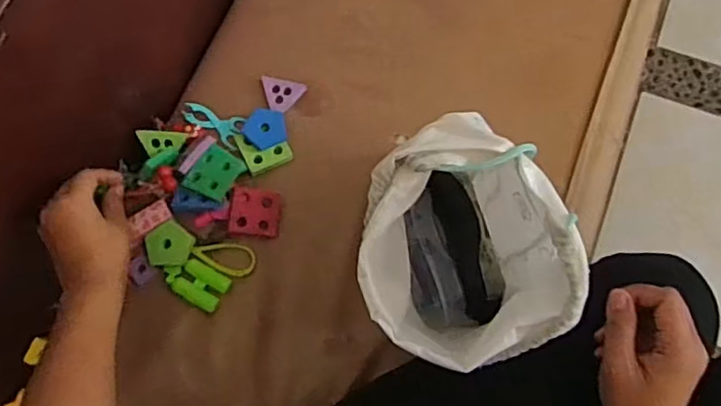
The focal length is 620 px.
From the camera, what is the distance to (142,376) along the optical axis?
63.9 centimetres

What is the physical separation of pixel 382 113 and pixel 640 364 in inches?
15.70

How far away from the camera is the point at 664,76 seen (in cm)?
117.5

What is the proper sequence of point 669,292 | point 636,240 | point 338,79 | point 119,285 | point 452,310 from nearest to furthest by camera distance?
point 669,292
point 119,285
point 452,310
point 338,79
point 636,240

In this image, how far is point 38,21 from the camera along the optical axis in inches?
20.77

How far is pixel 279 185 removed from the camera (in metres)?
0.700

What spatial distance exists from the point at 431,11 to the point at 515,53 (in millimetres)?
117

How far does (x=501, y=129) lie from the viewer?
0.731 metres

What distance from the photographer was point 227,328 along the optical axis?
0.658 meters

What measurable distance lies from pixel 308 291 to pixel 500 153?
0.974 feet

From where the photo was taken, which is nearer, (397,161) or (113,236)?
(397,161)

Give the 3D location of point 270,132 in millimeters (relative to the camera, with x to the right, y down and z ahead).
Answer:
(-102, -81, 711)

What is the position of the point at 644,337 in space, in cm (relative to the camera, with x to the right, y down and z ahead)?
(21.4, 10.1, 46.9)

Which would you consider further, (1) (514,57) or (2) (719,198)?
(2) (719,198)

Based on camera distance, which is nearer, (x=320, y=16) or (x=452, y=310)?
(x=452, y=310)

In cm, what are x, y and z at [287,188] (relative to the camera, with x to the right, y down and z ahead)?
(-8.2, -1.7, 70.0)

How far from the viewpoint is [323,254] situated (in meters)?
0.690

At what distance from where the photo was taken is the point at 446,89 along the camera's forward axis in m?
0.747

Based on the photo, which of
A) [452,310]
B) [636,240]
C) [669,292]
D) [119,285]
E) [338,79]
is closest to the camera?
[669,292]

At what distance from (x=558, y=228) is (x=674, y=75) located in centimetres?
91.2

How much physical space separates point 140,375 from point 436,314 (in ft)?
1.014

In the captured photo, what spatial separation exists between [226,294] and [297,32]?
327 mm

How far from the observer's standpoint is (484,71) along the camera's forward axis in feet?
2.468
